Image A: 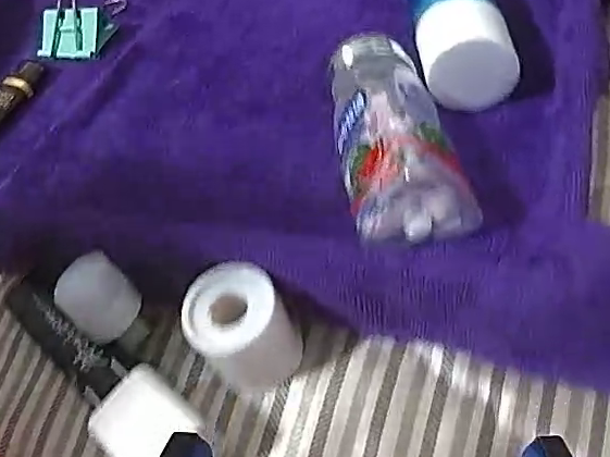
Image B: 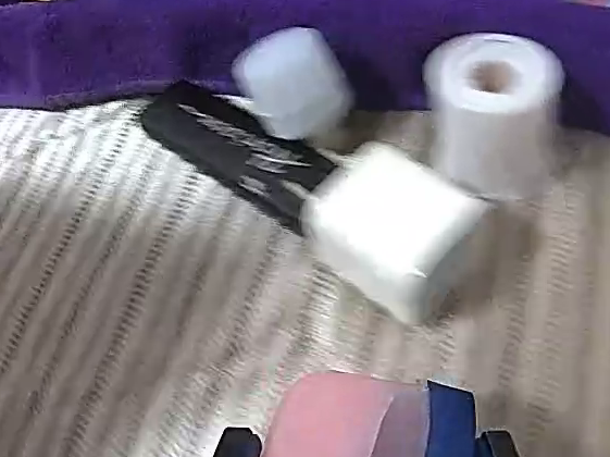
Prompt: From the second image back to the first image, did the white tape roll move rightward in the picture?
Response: no

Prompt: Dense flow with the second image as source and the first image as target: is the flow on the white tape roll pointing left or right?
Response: left

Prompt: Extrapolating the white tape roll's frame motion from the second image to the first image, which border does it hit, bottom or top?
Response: bottom

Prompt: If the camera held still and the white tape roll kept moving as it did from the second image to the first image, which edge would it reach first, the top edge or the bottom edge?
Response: the bottom edge

